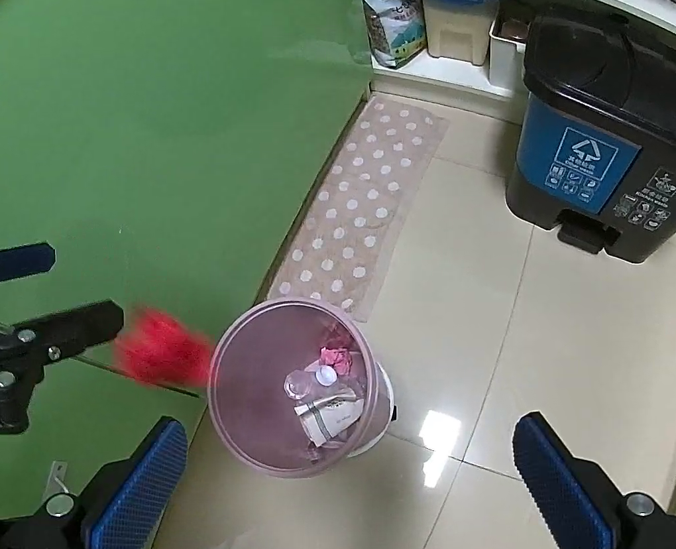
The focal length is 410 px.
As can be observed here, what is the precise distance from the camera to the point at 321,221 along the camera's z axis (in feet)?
2.846

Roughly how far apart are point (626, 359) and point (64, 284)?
897 millimetres

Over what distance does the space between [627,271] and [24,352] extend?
93.3cm

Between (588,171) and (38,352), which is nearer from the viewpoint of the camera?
(38,352)

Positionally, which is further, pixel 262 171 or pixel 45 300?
pixel 262 171

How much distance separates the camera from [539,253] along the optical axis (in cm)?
75.7

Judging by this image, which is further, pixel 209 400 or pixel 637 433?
pixel 637 433

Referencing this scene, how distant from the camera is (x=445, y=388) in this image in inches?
26.97

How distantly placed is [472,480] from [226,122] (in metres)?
0.683

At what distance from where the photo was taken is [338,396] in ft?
1.938

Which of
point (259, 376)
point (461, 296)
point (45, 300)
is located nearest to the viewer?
point (45, 300)

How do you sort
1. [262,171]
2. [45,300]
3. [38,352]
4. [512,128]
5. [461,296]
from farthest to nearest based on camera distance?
[512,128], [461,296], [262,171], [45,300], [38,352]

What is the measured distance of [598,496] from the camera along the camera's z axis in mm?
63

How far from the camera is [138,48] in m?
0.330

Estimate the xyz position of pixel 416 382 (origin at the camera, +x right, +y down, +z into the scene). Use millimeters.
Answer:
(140, 191, 698)

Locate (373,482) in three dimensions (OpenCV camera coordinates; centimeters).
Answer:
(6.1, 35.7, 63.8)

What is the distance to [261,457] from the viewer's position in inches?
17.62

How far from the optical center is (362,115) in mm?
978

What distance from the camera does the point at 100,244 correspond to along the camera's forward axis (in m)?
0.379

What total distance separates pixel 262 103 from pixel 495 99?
58.6 cm

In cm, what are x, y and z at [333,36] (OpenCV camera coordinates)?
(-1.2, -45.7, 68.5)

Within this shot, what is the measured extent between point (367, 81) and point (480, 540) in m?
1.001

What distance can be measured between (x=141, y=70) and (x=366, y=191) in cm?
59.5
